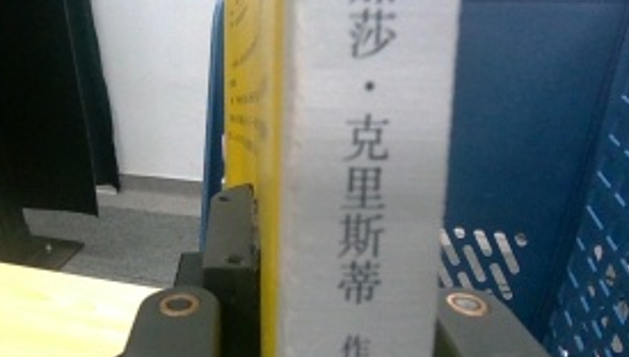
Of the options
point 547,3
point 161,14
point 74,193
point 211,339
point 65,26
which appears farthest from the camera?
point 161,14

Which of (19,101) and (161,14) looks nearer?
(19,101)

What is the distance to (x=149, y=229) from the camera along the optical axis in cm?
175.7

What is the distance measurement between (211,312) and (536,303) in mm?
281

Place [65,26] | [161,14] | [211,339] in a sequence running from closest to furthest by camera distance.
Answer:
[211,339] < [65,26] < [161,14]

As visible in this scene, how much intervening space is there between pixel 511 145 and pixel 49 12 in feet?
4.180

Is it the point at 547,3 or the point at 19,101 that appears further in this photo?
the point at 19,101

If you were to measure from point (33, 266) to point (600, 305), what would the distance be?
1.639 metres

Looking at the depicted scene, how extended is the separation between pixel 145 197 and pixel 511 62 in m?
1.894

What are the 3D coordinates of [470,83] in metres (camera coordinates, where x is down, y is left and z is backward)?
(-0.047, -0.076, -0.260)

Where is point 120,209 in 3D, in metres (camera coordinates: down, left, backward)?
(0.122, 0.771, -1.889)

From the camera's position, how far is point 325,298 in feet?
0.172

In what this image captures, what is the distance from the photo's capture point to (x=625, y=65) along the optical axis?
237 millimetres

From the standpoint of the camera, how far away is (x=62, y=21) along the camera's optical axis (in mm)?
1205

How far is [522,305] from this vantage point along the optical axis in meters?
0.310

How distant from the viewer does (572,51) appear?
0.250 m

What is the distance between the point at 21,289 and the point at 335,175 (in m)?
0.492

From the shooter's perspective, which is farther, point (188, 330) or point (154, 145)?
point (154, 145)

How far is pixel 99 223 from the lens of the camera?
1.786 m

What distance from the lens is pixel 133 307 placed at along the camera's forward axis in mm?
423

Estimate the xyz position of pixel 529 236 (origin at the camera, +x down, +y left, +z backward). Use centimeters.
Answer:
(3.3, -11.8, -29.2)

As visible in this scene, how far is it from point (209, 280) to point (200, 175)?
1892mm

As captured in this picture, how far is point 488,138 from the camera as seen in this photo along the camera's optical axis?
271mm
